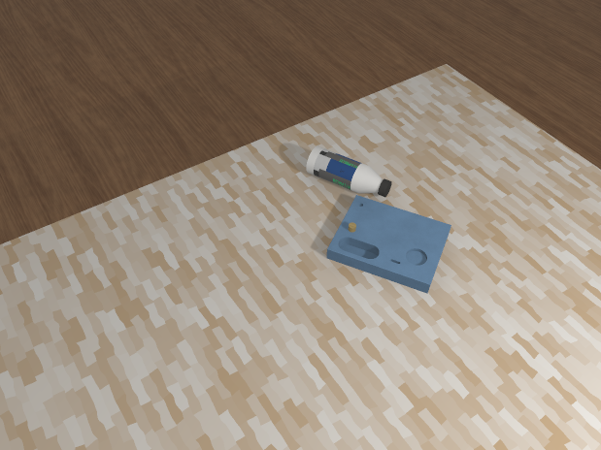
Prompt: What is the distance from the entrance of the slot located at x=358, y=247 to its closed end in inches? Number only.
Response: 0.8

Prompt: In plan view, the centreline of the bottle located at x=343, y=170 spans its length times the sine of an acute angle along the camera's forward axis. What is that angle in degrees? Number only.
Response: 31

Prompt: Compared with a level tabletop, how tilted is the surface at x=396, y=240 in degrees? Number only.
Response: 0

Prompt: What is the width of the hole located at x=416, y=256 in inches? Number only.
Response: 1.3

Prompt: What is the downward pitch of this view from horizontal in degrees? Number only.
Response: 49

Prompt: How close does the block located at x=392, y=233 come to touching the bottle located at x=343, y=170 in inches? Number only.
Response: 0.5

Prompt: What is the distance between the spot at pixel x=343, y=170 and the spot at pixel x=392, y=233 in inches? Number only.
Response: 5.9

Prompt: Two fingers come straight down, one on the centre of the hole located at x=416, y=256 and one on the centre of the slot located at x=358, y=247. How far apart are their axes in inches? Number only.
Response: 3.6

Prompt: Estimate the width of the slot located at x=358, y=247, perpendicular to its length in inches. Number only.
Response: 1.2

